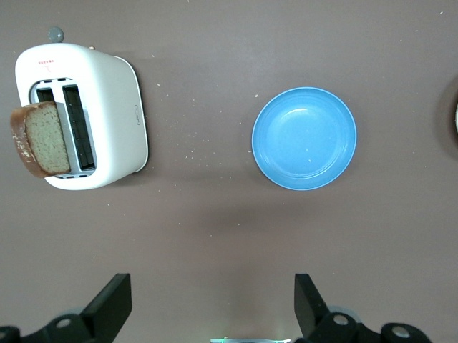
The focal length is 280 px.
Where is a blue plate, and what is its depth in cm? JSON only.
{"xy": [304, 138], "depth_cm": 54.9}
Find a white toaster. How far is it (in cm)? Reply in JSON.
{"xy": [115, 107], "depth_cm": 44.7}
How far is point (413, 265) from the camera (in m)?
0.599
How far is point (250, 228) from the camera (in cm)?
60.9
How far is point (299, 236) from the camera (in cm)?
60.5
